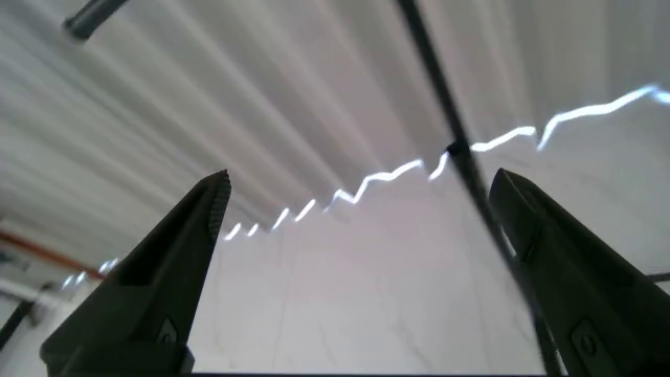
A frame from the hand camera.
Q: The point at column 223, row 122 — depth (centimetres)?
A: 134.3 centimetres
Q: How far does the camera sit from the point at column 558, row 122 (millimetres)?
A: 1269 millimetres
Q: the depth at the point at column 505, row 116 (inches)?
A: 51.4 inches
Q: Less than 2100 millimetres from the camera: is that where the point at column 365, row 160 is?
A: yes
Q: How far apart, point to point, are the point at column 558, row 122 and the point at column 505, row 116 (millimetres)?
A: 190 millimetres
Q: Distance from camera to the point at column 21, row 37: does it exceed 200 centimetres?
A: no
